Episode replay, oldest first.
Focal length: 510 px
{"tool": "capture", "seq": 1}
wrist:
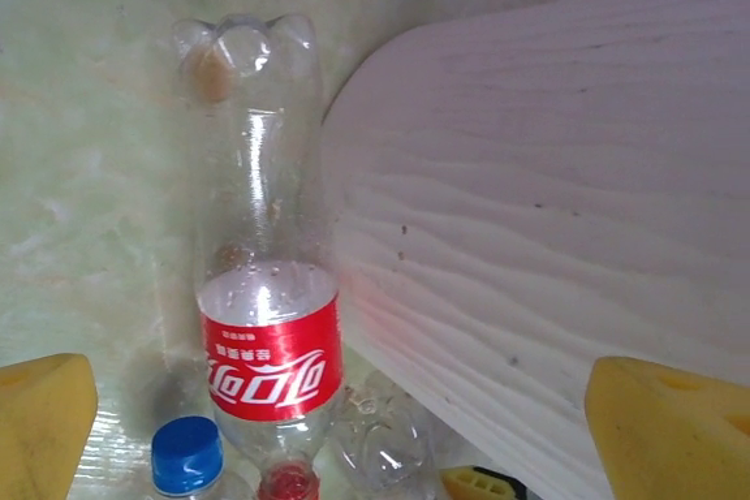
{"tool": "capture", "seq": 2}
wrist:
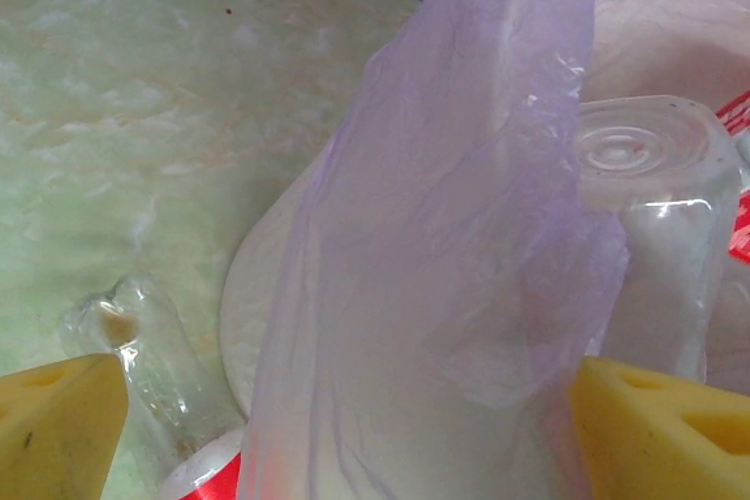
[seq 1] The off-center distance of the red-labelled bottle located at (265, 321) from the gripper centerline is 3.0 centimetres left.
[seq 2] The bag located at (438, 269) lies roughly 2.4 centimetres from the fingertips.
